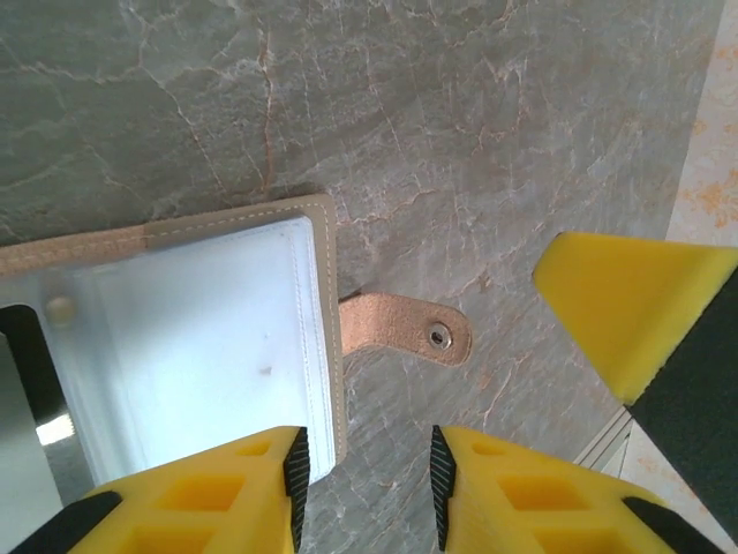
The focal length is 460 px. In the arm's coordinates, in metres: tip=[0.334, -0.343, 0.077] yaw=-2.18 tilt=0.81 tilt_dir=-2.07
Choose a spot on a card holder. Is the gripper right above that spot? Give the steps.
Card holder: at (173, 335)
Going straight down, the gripper lands at: (232, 354)
Gap right in the picture ≈ -0.015 m
Gap up in the picture ≈ 0.011 m
Picture right, in the arm's axes = (cos(yaw), sin(yaw)) = (cos(-2.18), sin(-2.18)) = (-0.572, -0.820)
Picture up, in the arm's axes = (-sin(yaw), cos(yaw)) = (0.820, -0.572)
Move = gap right × picture right + gap up × picture up = -0.015 × (-0.572, -0.820) + 0.011 × (0.820, -0.572) = (0.018, 0.006) m
Goal = tip + move = (0.334, -0.343) + (0.018, 0.006) = (0.352, -0.337) m
Length of the move = √(0.018² + 0.006²) = 0.019 m
Lined up (within 0.02 m)? 0.019 < 0.02, so yes
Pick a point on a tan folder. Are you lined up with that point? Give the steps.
Tan folder: at (196, 335)
Going straight down, the gripper lands at: (232, 354)
Gap right in the picture ≈ -0.009 m
Gap up in the picture ≈ 0.010 m
Picture right, in the arm's axes = (cos(yaw), sin(yaw)) = (cos(-2.18), sin(-2.18)) = (-0.572, -0.820)
Picture up, in the arm's axes = (-sin(yaw), cos(yaw)) = (0.820, -0.572)
Move = gap right × picture right + gap up × picture up = -0.009 × (-0.572, -0.820) + 0.010 × (0.820, -0.572) = (0.013, 0.002) m
Goal = tip + move = (0.334, -0.343) + (0.013, 0.002) = (0.347, -0.341) m
Length of the move = √(0.013² + 0.002²) = 0.013 m
Lined up (within 0.02 m)? 0.013 < 0.02, so yes
